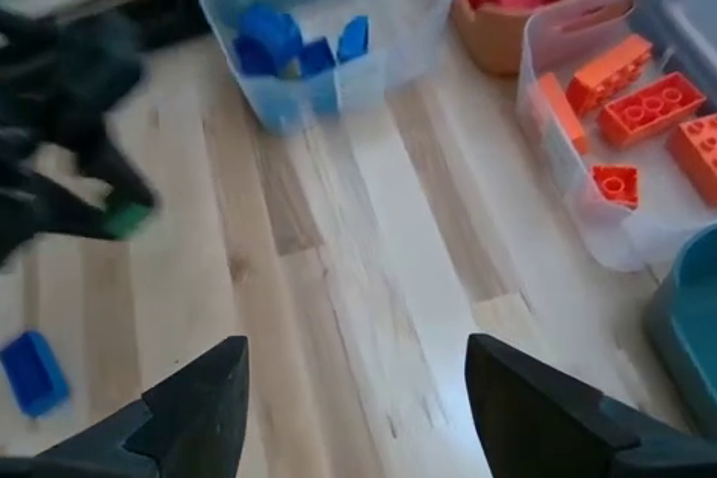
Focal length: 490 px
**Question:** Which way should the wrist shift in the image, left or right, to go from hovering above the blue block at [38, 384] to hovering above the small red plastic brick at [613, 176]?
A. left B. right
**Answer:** B. right

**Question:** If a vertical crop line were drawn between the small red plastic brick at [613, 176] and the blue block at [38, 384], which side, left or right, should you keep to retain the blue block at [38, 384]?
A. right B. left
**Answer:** B. left

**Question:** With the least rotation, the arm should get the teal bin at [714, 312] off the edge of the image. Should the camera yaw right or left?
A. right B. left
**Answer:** B. left

